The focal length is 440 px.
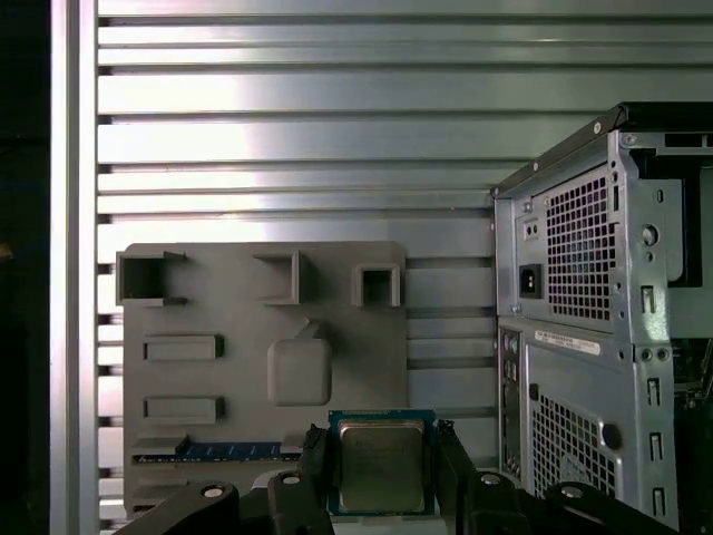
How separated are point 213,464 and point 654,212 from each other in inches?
12.80

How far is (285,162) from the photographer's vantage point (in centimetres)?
35.1

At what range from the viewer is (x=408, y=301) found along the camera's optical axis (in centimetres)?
35.0

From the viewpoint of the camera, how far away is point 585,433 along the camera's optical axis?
21.6cm

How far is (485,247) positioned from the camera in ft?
1.16

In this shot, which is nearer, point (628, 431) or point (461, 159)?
point (628, 431)

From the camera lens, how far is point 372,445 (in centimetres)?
14.7

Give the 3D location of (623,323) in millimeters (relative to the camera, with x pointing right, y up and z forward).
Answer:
(113, -21, 185)

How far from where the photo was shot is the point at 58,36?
1.150 ft

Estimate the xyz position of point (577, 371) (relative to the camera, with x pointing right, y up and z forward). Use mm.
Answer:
(113, -51, 224)

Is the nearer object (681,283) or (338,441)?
(338,441)

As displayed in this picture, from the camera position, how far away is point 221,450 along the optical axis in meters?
0.33

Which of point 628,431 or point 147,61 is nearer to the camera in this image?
point 628,431

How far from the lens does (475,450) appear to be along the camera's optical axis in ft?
1.14

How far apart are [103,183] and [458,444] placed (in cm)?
33.8

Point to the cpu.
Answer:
(382,461)

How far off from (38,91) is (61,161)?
1111 millimetres

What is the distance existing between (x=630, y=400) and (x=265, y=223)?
0.875 feet
